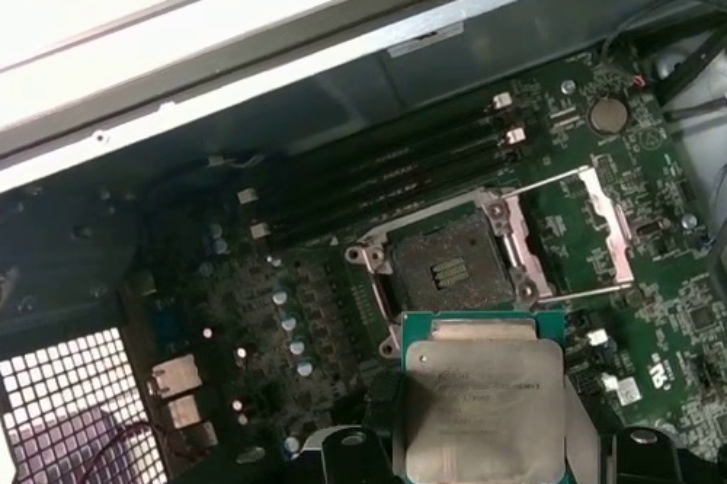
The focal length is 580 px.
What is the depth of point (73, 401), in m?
0.241
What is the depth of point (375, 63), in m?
0.226
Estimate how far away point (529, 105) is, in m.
0.327
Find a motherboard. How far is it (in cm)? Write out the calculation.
Location: (532, 191)
Opposite edges: (164, 411), (707, 235)
Apparent size = √((707 - 164)² + (411 - 235)²) = 571 px
Real size ≈ 29.9 cm
Distance = focal length × real size / apparent size = 580 × 29.9 / 571 = 30.4 cm
